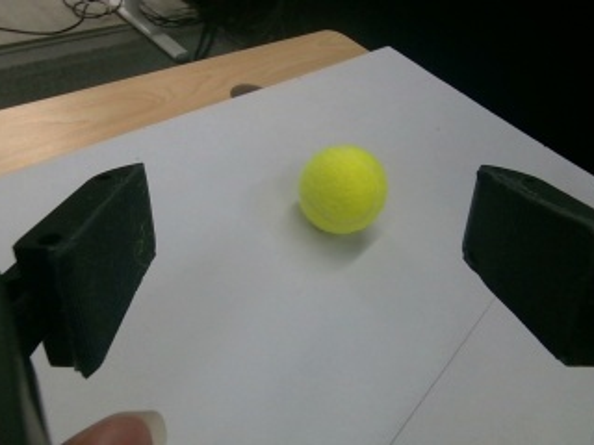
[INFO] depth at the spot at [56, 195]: 0.279 meters
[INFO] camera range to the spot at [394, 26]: 1.270 meters
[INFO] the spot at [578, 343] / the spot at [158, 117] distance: 0.394 meters
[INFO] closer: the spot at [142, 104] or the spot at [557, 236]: the spot at [557, 236]
